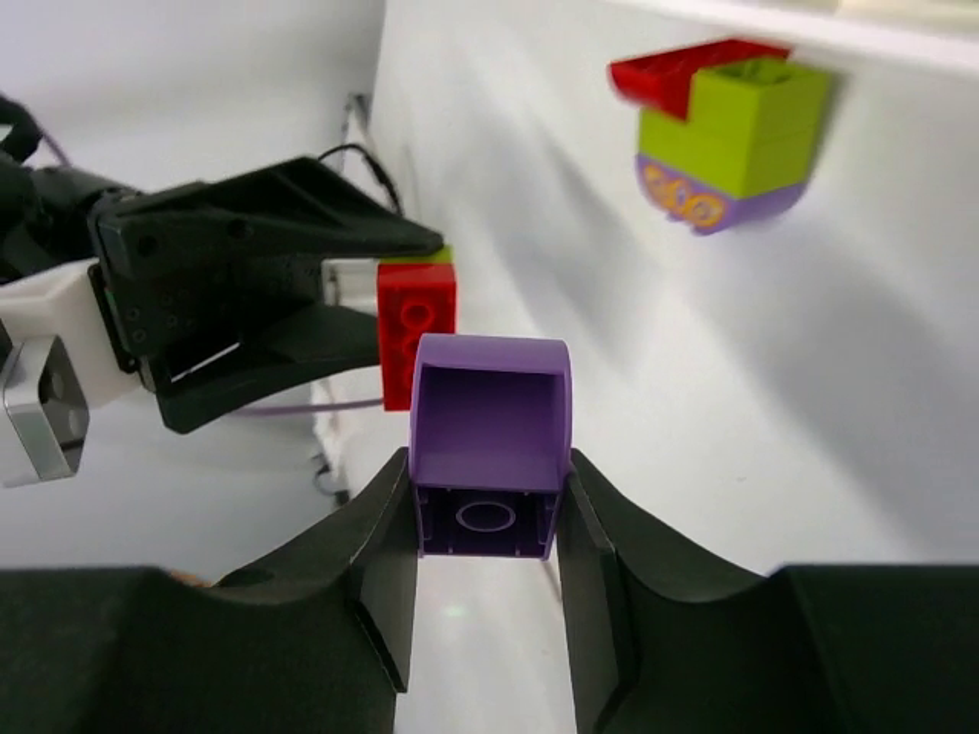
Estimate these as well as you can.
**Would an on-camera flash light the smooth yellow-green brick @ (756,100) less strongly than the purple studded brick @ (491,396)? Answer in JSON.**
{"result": "yes"}

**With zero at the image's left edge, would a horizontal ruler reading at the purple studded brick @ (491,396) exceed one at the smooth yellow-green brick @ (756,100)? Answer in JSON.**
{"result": "no"}

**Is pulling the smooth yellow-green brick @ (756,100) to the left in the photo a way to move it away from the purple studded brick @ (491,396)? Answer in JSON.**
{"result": "no"}

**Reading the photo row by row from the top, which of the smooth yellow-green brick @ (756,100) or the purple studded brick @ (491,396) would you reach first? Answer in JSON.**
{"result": "the smooth yellow-green brick"}

